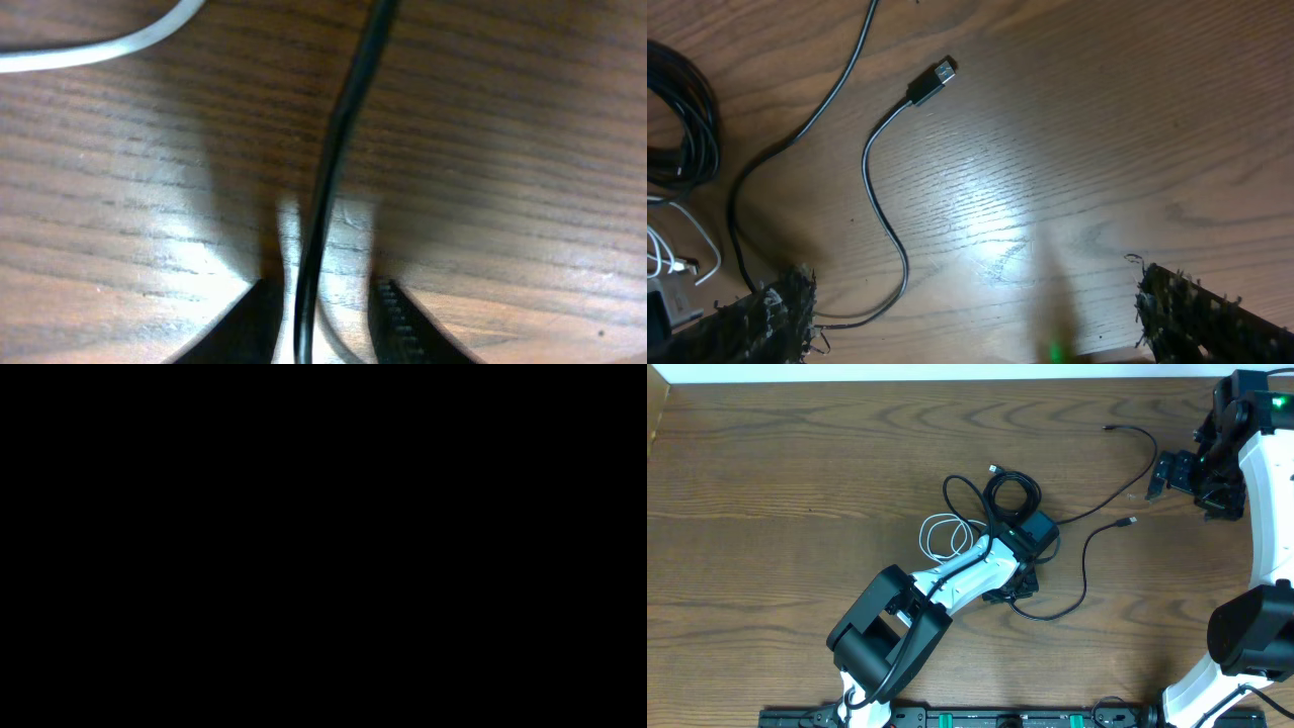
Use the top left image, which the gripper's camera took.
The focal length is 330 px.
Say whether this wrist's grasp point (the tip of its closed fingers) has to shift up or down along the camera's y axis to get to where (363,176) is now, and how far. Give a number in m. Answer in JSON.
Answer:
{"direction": "up", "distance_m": 0.035}

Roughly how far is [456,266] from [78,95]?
103 millimetres

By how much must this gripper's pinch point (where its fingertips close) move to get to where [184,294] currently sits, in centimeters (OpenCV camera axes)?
(-4.0, -0.1, 0.0)

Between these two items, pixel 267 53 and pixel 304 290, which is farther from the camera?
pixel 304 290

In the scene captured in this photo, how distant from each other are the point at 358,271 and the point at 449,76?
0.06 meters

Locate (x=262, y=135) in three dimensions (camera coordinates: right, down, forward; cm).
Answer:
(-1.4, -1.1, 7.4)

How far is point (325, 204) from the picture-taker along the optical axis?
8.3cm

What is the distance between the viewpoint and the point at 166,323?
10.0 cm

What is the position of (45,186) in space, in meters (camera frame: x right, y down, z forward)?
(-0.067, 0.001, 0.077)

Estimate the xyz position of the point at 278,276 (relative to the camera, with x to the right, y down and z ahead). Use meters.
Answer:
(-0.014, 0.027, 0.094)

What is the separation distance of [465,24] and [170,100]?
63mm

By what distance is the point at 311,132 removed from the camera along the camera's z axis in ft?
0.24

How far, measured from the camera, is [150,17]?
6.2 centimetres

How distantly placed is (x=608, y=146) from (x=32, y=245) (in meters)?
0.15

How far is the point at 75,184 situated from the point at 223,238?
37 mm

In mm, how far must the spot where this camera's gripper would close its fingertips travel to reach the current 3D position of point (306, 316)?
9

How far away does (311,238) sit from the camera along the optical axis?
0.09m

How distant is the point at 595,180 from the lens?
3.32 inches

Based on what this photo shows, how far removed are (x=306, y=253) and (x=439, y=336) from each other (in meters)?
0.04

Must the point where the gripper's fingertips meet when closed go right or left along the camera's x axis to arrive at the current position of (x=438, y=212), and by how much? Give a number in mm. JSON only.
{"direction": "right", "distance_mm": 31}

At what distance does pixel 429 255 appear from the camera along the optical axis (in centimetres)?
9.3

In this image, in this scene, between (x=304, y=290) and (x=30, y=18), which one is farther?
(x=304, y=290)

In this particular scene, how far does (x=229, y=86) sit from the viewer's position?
0.07m

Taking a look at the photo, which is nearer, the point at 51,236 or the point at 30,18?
the point at 30,18

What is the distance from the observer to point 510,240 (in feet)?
0.30
